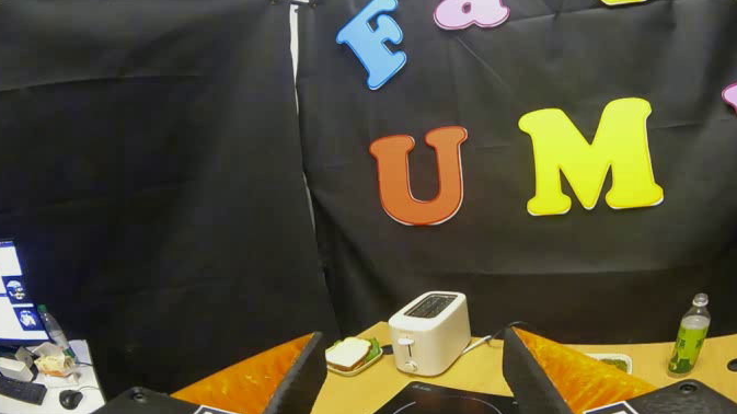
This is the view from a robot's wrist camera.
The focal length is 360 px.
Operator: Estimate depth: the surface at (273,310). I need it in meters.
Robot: 1.119 meters
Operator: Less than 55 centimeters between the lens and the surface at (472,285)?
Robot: No
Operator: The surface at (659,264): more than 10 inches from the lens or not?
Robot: Yes
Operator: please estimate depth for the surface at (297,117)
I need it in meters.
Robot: 1.262 meters
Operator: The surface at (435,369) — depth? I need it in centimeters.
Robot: 69.4 centimeters
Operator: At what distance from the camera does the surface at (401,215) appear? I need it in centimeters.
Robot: 104.3 centimeters
